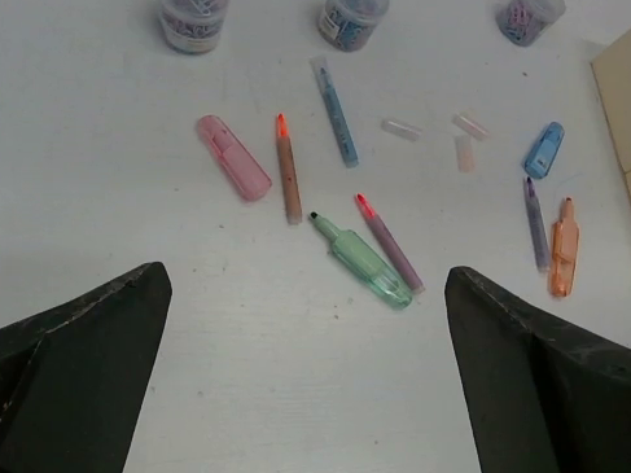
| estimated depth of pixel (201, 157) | 434 mm |
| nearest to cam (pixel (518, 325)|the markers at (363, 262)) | pixel (518, 325) |
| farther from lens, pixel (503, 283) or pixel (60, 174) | pixel (503, 283) |
